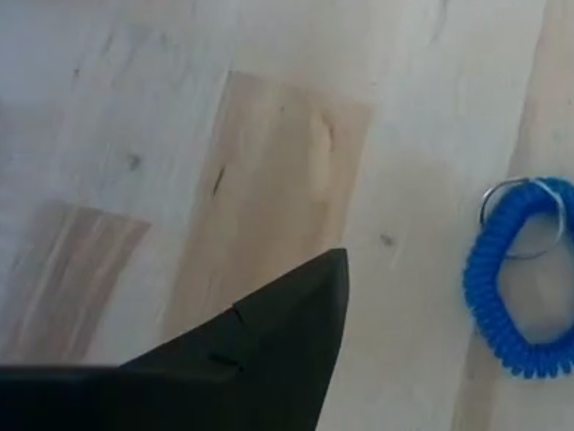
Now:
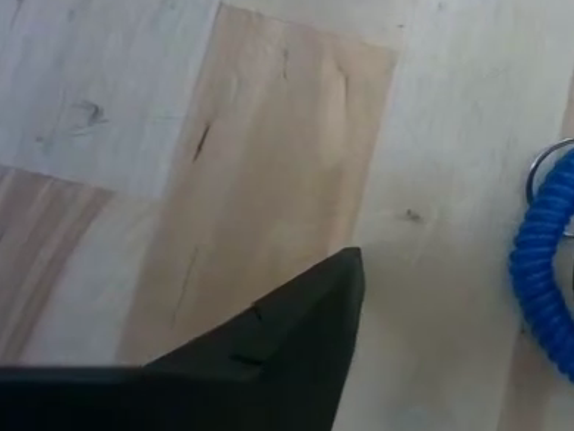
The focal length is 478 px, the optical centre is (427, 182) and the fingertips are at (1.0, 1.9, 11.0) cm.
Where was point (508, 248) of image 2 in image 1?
[462, 266]
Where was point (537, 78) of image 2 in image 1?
[489, 126]
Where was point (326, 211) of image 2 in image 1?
[315, 236]
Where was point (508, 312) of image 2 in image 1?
[463, 318]
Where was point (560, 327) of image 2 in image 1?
[503, 330]
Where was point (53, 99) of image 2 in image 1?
[102, 150]
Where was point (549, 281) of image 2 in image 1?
[494, 293]
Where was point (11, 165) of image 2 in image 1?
[73, 202]
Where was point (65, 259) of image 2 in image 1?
[116, 277]
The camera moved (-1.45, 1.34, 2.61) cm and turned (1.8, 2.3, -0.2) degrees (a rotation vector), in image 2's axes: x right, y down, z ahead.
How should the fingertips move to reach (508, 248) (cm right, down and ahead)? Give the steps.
Match in image 1: (462, 266)
Lens distortion: small
With the camera's turn undone = (462, 266) rotated by (-1.8, -2.3, 0.2) degrees = (443, 281)
Shift in x = 443 - 508 = -65 px
Pixels from centre = 443 - 427 = 16 px
Depth = (focal length * move right - pixels from centre * move ahead) / shift = (478 * (-1.45) - 16 * 2.61) / (-65) = (-693.1 - 41.76) / (-65) = -734.86 / (-65) = 11.3 cm
Right of the camera = (x - centre x) * depth / focal length = (508 - 427) * 11.3 / 478 = 1.9 cm
Down from the camera = (y - centre y) * depth / focal length = (248 - 182) * 11.3 / 478 = 1.6 cm
Offset = (right, down, depth) - fingertips = (1.9, 1.6, 11.3) - (1.0, 1.9, 11.0) = (0.9, -0.3, 0.3) cm
Between the fingers? yes
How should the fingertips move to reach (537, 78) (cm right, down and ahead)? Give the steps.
Match in image 1: (489, 126)
Lens distortion: small
With the camera's turn undone = (489, 126) rotated by (-1.8, -2.3, 0.2) degrees = (470, 142)
Shift in x = 470 - 537 = -67 px
Pixels from centre = 470 - 427 = 43 px
Depth = (focal length * move right - pixels from centre * move ahead) / shift = (478 * (-1.45) - 43 * 2.61) / (-67) = (-693.1 - 112.23) / (-67) = -805.33 / (-67) = 12.0 cm
Right of the camera = (x - centre x) * depth / focal length = (537 - 427) * 12.0 / 478 = 2.8 cm
Down from the camera = (y - centre y) * depth / focal length = (78 - 182) * 12.0 / 478 = -2.6 cm
Offset = (right, down, depth) - fingertips = (2.8, -2.6, 12.0) - (1.0, 1.9, 11.0) = (1.8, -4.5, 1.0) cm
Between the fingers? no
